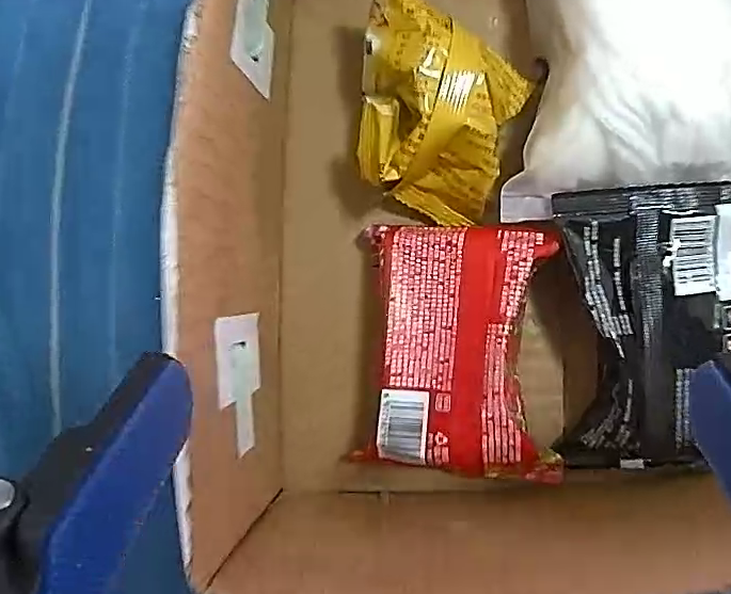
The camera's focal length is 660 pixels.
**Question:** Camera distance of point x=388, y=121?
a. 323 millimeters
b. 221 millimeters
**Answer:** b

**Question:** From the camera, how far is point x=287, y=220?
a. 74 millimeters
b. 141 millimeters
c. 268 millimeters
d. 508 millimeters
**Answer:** c

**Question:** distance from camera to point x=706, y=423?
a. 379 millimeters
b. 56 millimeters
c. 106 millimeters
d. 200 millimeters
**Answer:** c

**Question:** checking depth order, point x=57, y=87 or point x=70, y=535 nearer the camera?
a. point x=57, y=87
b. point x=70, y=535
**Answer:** b

